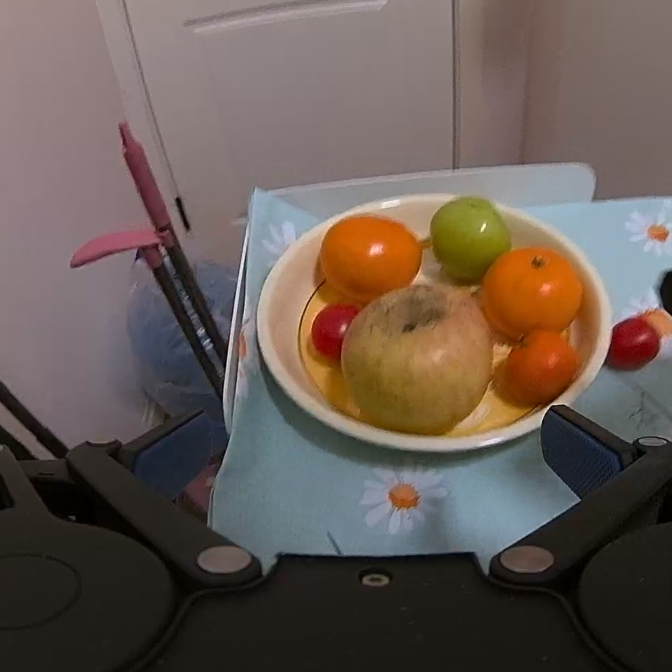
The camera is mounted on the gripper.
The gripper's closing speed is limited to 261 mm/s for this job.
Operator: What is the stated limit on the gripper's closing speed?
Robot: 261 mm/s
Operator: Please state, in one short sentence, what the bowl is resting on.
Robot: The bowl is resting on a light blue cloth with a daisy pattern.
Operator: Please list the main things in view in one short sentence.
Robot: In view are a bowl of fruit, a small red fruit outside it, a floral cloth, a white door, pink-handled poles, a bluish plastic bag and a black gripper.
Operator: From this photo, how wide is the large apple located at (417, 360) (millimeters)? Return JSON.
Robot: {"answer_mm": 69}
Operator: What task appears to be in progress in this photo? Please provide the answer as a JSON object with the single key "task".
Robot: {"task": "picking up or placing fruit at a bowl with a gripper"}
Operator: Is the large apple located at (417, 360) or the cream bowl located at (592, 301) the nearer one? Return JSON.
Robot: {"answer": "large apple"}
